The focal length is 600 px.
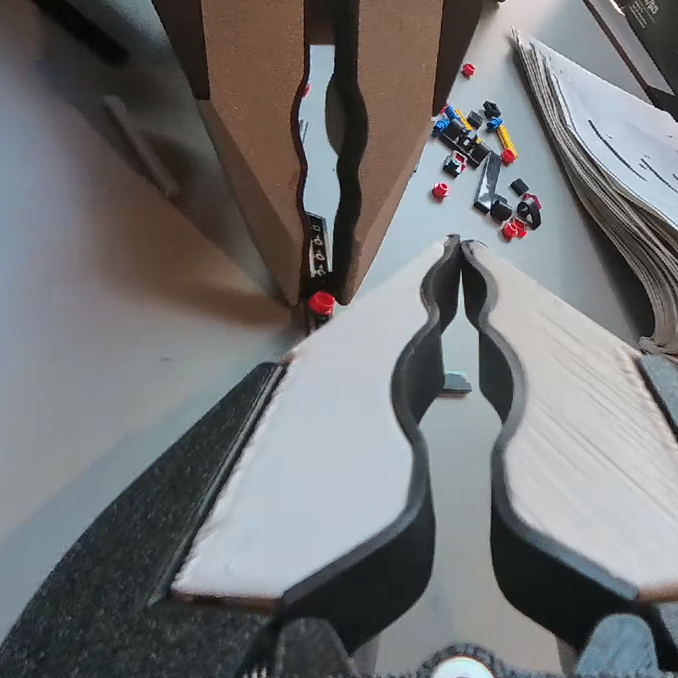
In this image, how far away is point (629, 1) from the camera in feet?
1.85

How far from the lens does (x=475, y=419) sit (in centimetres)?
20.6

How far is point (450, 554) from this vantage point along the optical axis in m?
0.18

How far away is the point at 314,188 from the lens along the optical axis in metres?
0.23

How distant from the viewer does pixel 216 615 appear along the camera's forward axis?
67 mm

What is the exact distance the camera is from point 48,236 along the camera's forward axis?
0.580 feet

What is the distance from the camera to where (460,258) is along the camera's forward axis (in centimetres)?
12.7
